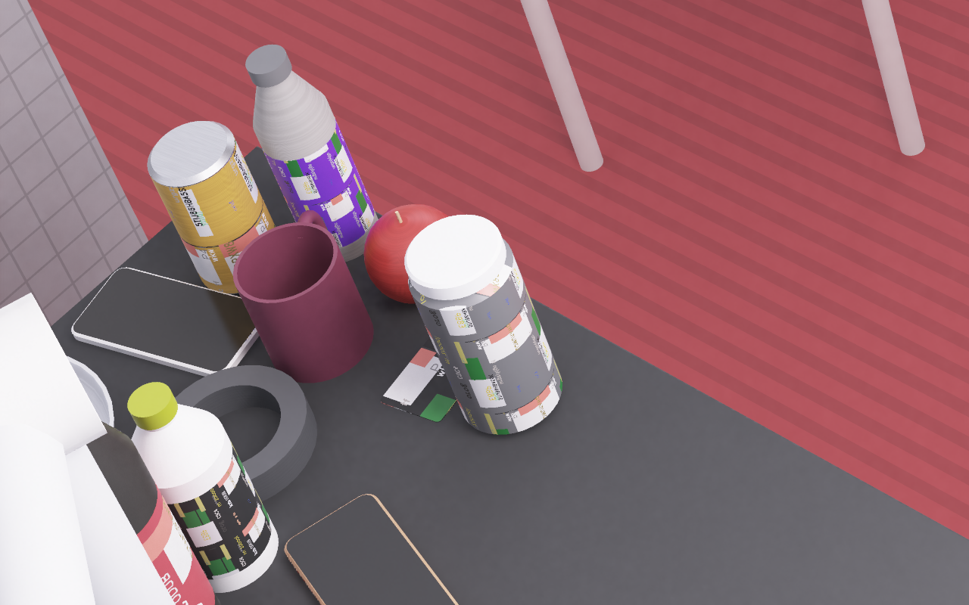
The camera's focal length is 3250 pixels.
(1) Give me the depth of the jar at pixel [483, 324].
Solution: 2.13 m
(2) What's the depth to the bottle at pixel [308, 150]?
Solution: 2.30 m
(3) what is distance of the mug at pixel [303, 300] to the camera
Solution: 2.24 m
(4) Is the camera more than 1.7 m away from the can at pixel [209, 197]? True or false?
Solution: True
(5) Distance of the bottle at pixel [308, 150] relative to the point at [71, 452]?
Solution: 0.54 m
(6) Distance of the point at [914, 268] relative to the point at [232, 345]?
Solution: 1.36 m
